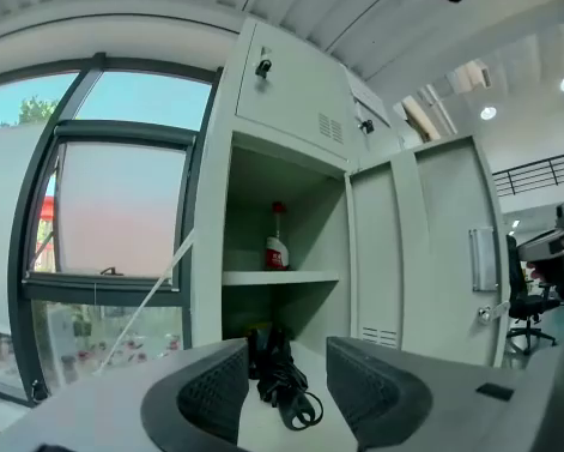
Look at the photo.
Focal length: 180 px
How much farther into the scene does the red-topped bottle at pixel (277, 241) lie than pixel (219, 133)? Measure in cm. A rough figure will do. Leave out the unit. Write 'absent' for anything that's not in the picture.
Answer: 31
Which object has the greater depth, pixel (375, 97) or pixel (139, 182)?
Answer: pixel (139, 182)
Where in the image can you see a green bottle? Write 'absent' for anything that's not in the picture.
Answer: absent
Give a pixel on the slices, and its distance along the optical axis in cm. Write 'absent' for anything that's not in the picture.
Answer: absent
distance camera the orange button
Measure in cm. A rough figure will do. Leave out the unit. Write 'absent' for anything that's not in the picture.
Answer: absent
